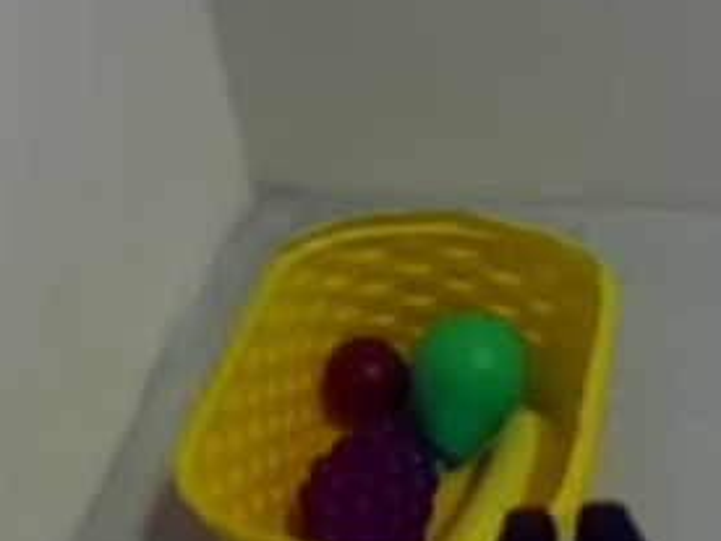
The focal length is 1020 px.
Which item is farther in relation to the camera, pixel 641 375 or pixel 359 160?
pixel 359 160

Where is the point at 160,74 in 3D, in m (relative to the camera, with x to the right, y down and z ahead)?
(-0.133, -0.127, 0.649)

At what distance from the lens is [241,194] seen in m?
0.763

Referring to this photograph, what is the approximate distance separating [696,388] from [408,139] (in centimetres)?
29.2

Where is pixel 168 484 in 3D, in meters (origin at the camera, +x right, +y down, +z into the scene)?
(-0.118, 0.127, 0.593)

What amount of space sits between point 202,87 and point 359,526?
0.348m

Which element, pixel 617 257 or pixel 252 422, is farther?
pixel 617 257

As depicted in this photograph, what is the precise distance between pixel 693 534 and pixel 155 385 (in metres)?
0.347

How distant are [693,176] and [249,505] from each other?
0.392 metres

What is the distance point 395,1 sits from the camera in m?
0.679

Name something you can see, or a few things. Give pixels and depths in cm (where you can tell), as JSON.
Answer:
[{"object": "green pear", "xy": [468, 377], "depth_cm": 52.4}, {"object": "small red fruit", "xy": [361, 377], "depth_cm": 55.8}, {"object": "banana", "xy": [502, 484]}, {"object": "yellow basket", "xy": [244, 461], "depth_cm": 50.0}]

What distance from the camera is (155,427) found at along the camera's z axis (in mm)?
627

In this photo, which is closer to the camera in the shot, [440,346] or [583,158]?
[440,346]

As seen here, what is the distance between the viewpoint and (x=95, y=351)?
1.934 ft

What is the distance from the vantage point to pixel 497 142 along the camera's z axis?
28.42 inches

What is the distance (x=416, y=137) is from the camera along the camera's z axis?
74.1cm

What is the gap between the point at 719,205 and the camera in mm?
687

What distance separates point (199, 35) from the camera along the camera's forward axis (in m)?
0.695
